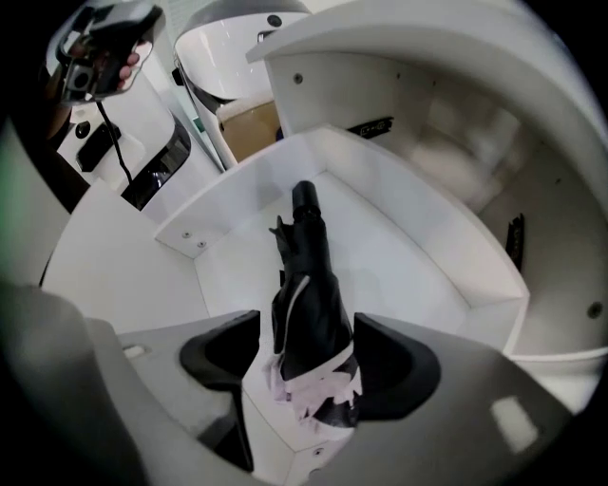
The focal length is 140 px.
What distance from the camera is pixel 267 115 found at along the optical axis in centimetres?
22.9

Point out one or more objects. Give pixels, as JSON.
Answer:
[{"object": "umbrella", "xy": [310, 285]}]

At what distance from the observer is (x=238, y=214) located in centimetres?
21.2

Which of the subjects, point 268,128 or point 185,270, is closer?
point 185,270

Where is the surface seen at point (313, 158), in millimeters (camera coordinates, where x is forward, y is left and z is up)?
(218, -16, 139)

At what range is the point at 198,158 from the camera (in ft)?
1.504

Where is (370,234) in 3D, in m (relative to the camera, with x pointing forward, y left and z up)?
(0.190, -0.091, 0.010)

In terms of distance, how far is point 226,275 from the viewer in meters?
0.190

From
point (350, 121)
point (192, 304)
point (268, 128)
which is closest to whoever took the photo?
point (192, 304)

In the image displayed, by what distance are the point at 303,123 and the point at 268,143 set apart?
128 mm

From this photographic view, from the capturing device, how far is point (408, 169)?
12.4 cm

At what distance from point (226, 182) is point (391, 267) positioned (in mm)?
245

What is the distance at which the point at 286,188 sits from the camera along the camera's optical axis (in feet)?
0.750

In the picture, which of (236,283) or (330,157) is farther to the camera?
(330,157)

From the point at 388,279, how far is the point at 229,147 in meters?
0.373

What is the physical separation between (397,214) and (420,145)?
1.103 ft

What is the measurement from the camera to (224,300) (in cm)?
17.5

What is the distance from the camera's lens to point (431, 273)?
0.156 m
